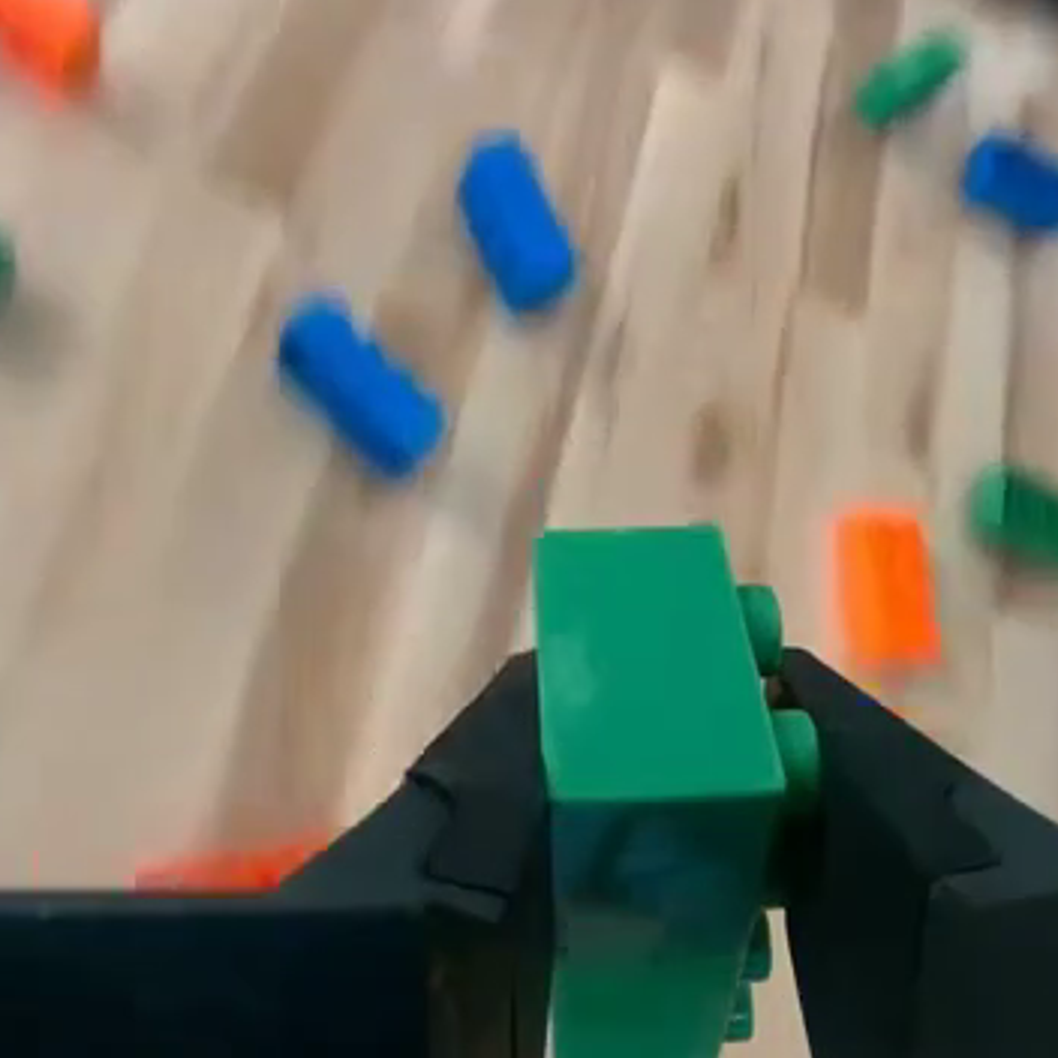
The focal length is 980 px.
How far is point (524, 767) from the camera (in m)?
0.08
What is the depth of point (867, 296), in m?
0.49
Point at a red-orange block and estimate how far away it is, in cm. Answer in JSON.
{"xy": [885, 590], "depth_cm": 41.3}
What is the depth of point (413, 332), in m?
0.39
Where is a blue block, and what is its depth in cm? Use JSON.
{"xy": [524, 244], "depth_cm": 38.6}
